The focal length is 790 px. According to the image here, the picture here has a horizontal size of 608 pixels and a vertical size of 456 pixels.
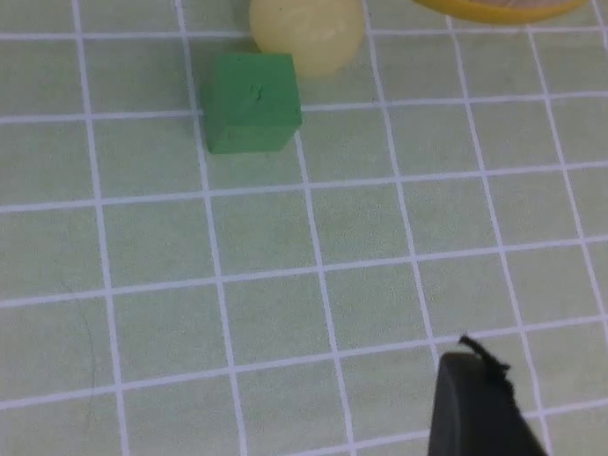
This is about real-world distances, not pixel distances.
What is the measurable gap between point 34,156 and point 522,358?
0.243 meters

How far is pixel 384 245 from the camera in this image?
379mm

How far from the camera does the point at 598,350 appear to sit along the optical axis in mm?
402

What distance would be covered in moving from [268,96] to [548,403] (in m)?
0.196

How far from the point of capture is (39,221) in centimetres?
32.8

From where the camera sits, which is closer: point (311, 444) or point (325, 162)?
point (311, 444)

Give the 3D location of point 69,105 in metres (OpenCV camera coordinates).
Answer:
(-0.104, -0.054, 0.345)

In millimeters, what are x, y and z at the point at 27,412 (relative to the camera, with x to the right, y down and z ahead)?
(-109, 73, 309)

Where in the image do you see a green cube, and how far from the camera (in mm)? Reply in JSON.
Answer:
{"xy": [251, 101], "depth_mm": 337}

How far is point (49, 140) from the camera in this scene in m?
0.338

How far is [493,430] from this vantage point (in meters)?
0.092

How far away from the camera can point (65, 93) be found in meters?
0.346

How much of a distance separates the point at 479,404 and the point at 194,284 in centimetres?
25.5

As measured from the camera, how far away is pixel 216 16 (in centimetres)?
38.0

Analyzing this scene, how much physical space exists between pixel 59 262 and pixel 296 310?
0.346 feet

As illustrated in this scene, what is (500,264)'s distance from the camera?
1.301 feet

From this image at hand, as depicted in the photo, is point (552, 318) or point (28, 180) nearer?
point (28, 180)

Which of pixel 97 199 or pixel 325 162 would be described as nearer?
pixel 97 199
